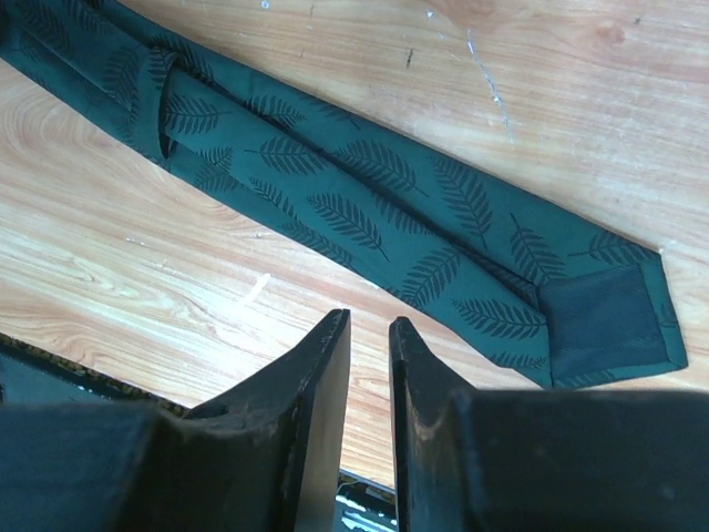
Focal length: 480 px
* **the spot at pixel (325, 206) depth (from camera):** 8.5 in
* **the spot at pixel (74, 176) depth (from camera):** 10.9 in
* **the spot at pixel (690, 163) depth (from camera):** 6.4 in
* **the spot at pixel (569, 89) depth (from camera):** 6.6 in
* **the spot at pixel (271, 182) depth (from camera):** 8.7 in
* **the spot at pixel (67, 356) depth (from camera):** 14.0 in
